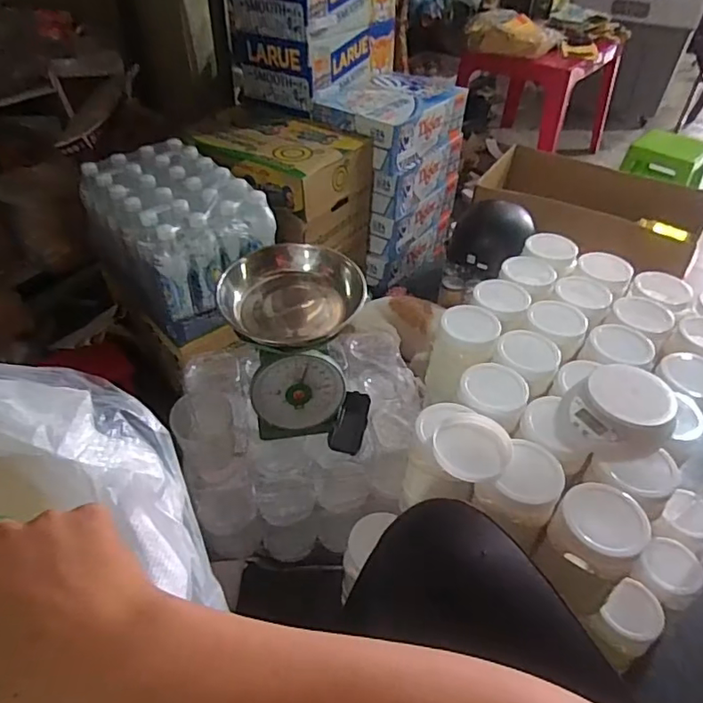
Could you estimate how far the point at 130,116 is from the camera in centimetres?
136.3

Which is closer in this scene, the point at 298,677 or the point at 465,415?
the point at 298,677

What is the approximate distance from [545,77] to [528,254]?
4.949 ft

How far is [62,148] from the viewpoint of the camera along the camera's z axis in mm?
1303

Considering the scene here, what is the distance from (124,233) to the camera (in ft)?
3.457

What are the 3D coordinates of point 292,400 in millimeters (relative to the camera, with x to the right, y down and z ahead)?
(-88, 73, 799)

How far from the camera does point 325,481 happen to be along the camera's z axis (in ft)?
2.917

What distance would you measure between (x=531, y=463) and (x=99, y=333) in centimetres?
98.4

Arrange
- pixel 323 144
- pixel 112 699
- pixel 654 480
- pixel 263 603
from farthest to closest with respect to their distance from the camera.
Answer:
pixel 323 144 > pixel 263 603 > pixel 654 480 > pixel 112 699

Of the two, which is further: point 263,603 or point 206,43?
point 206,43

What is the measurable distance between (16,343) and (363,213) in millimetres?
898

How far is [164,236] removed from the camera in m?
0.960

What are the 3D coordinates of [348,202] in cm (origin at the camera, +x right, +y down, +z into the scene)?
(-0.8, -36.2, 132.2)

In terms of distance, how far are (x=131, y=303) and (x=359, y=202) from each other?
60.6 cm

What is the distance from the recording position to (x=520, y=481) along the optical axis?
0.635 m

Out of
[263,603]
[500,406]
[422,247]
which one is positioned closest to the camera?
[500,406]

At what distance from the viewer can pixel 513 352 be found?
79.7cm

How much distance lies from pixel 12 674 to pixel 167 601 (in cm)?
6.9

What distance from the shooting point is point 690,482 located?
871mm

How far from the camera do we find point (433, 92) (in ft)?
4.818

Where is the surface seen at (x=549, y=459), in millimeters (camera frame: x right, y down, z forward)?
(234, 128, 640)

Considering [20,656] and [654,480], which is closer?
[20,656]

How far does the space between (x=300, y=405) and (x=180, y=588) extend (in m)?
0.437
